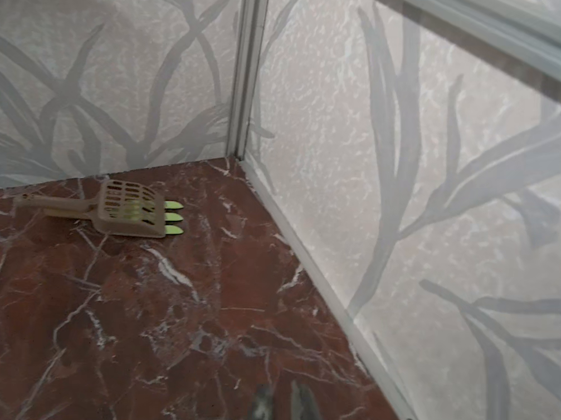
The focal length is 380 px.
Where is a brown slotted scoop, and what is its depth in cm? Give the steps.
Position in the image: (126, 210)
Endpoints: (96, 229), (103, 181)
Size in pixels = √((103 - 96)² + (229 - 181)²) = 49 px
Physical size ≈ 7.1 cm
Depth = focal length · physical size / size in pixels = 380 · 7.1 / 49 = 55.1 cm
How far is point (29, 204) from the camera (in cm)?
50.8
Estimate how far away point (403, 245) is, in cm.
44.5
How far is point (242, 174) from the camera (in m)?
0.713
